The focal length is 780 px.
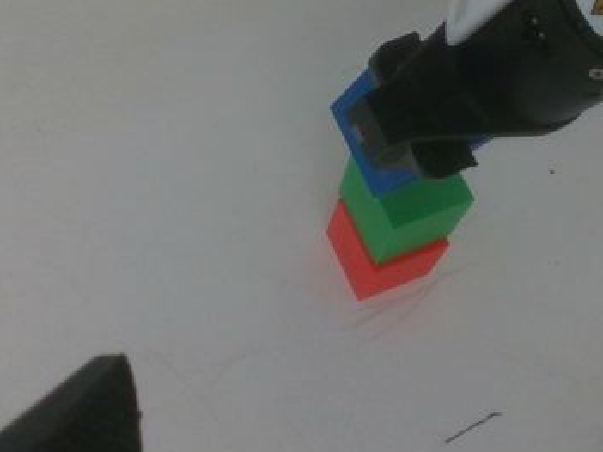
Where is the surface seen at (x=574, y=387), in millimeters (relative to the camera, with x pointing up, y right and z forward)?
(-100, 169, 476)

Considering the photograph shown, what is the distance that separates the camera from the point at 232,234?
1.644ft

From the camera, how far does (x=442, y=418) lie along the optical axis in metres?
0.460

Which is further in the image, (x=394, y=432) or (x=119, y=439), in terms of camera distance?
(x=394, y=432)

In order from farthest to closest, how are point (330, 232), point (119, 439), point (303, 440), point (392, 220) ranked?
point (330, 232), point (303, 440), point (392, 220), point (119, 439)

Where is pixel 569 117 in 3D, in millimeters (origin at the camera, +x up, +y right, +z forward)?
(38, 94, 266)

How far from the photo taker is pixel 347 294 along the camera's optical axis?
19.26 inches

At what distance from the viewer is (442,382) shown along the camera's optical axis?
1.542 ft

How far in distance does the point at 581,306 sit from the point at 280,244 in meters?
0.201

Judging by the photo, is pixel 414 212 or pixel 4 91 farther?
pixel 4 91

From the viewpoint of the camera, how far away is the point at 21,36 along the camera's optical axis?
1.816ft

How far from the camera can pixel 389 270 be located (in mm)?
444

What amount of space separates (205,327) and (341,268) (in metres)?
0.092

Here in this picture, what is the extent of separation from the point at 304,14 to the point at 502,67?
374 millimetres

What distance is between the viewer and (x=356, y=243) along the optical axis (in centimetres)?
45.2

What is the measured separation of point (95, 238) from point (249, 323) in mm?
109

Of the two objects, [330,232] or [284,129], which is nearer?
[330,232]

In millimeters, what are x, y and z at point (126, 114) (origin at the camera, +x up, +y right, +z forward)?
(76, -118, 537)

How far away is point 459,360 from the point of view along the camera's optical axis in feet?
1.566

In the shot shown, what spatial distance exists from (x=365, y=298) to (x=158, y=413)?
0.454 feet

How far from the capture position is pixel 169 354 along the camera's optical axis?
460 millimetres

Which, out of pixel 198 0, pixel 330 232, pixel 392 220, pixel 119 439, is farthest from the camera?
pixel 198 0

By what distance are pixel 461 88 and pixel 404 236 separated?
14.7cm
